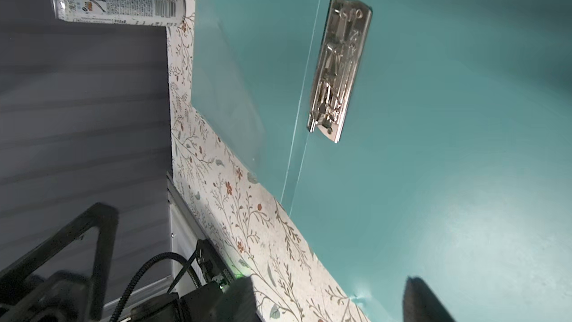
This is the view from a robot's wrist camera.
Distance and direction, both horizontal and vertical, from the gripper's aim to the metal clip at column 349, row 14? (in millimetres) -> Right 17 mm, up 56 mm
Along the approach direction, how far must the gripper still advance to reach the metal clip? (in millimetres) -> 158 mm
